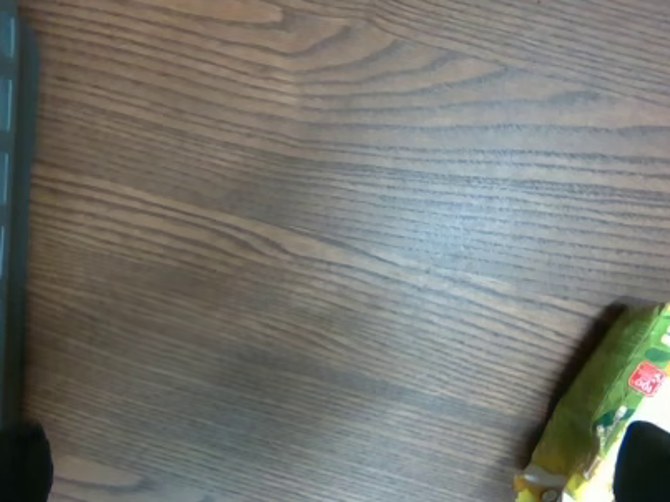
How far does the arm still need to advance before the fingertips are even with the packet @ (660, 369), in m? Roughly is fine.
0.14 m
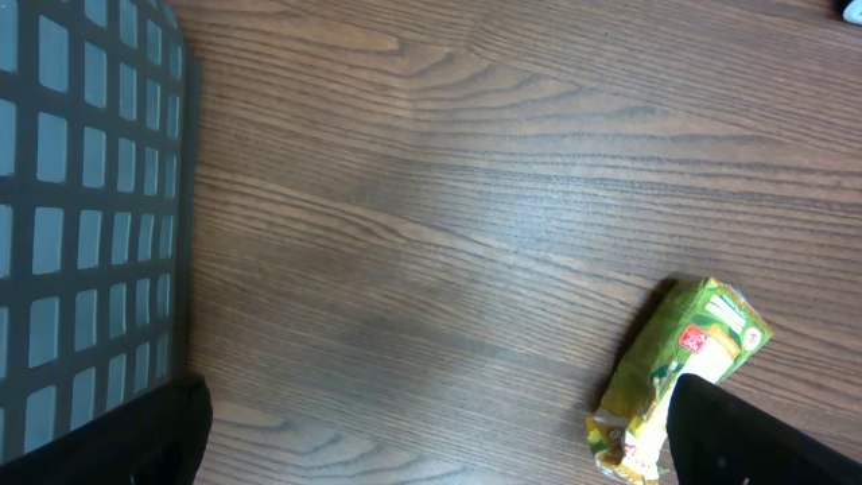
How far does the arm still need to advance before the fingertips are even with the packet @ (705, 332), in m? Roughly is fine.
0.14 m
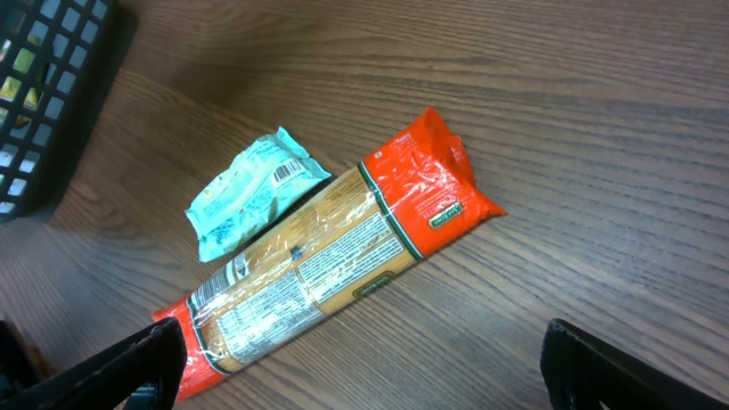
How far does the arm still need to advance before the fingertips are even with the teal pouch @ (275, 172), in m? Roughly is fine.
0.22 m
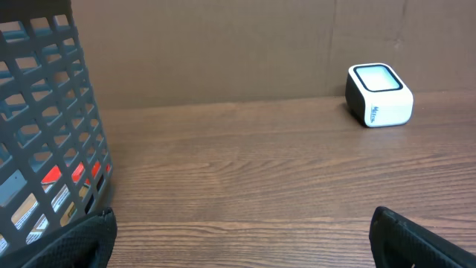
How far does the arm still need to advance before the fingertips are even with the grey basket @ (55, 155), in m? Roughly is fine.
0.11 m
